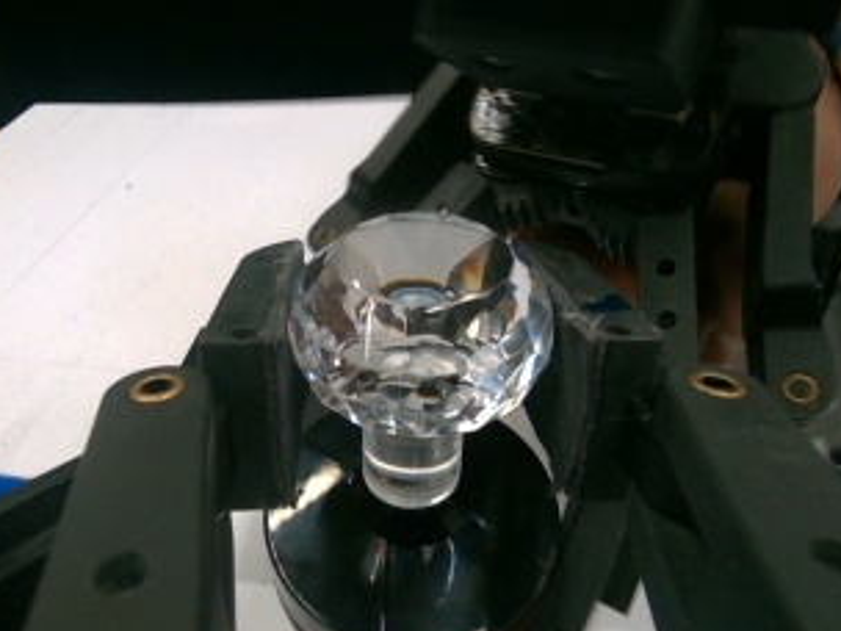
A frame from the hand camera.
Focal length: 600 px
Operator: What depth does the camera see the faceted crystal knob at?
A: 4.7 cm
B: 2.8 cm
C: 7.8 cm
D: 1.7 cm
Robot: C: 7.8 cm
Operator: Grasp planning: width of the faceted crystal knob?
A: 2.1 cm
B: 3.4 cm
Robot: B: 3.4 cm
